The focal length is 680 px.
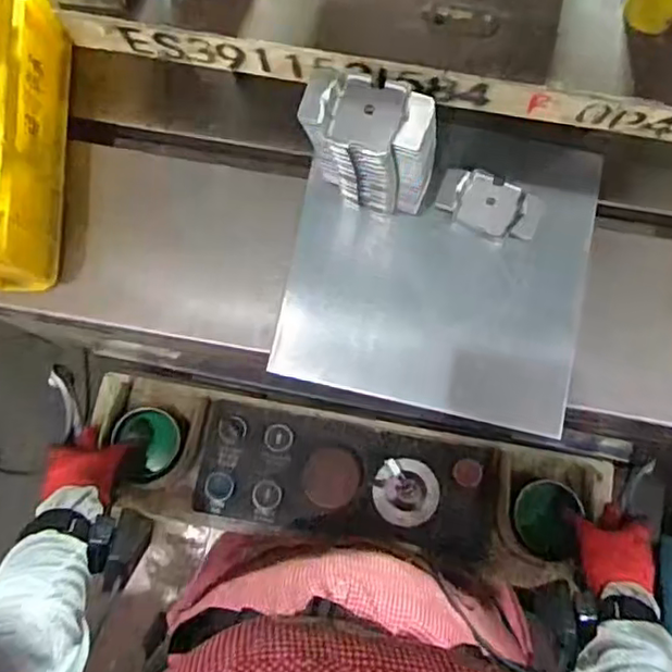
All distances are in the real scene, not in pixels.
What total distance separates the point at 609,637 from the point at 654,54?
44.2cm

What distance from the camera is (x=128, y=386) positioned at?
0.734 m

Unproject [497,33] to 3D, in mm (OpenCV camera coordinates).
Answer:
(124, -232, 517)

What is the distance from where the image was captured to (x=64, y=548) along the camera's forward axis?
52.1cm

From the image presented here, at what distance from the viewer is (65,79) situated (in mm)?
640

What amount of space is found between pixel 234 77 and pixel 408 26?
191 mm

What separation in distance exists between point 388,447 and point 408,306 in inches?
7.33

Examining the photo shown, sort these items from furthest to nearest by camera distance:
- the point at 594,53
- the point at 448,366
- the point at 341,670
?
the point at 448,366 → the point at 594,53 → the point at 341,670

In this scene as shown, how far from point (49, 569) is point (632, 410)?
0.500 m

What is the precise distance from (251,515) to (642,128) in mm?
509

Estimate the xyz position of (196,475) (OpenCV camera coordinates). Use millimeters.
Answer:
(-148, 148, 716)

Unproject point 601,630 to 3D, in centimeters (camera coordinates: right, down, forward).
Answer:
(20.7, 22.8, 52.5)

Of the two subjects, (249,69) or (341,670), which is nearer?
(341,670)

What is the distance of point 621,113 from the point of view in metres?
0.519

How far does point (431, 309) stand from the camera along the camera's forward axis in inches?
23.83

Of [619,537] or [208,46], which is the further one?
[619,537]

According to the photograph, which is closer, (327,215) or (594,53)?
(594,53)

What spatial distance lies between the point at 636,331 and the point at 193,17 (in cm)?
46.1

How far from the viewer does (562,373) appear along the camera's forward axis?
59.9 centimetres

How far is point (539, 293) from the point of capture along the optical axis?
60.8 centimetres

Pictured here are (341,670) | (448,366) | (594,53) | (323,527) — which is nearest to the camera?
(341,670)

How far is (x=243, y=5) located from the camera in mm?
519

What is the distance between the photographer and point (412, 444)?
2.379 feet
